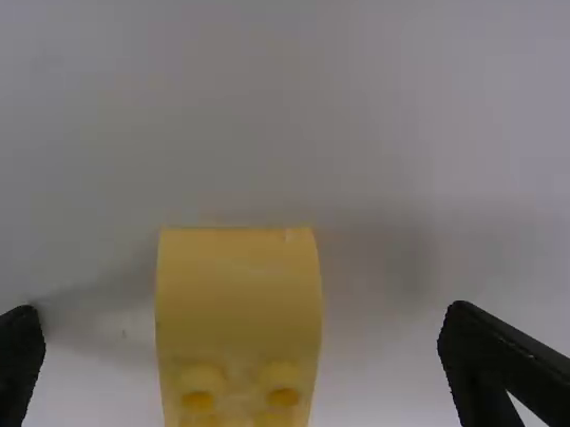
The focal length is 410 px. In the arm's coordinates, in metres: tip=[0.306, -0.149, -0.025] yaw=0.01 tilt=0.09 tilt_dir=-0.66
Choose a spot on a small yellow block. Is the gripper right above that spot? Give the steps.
Small yellow block: at (238, 286)
Going straight down, the gripper lands at: (243, 327)
Error right in the picture ~ -0.002 m
Error up in the picture ~ 0.019 m
Picture right, in the arm's axes = (cos(yaw), sin(yaw)) = (cos(0.01), sin(0.01)) = (1.000, 0.010)
Picture up, in the arm's axes = (-sin(yaw), cos(yaw)) = (-0.010, 1.000)
Move = error right * picture right + error up * picture up = -0.002 * (1.000, 0.010) + 0.019 * (-0.010, 1.000) = (-0.002, 0.019) m
Target = tip + move = (0.306, -0.149) + (-0.002, 0.019) = (0.304, -0.130) m
Length of the move = sqrt((-0.002)**2 + 0.019**2) = 0.019 m
Lined up (within 0.02 m)? 0.019 < 0.02, so yes
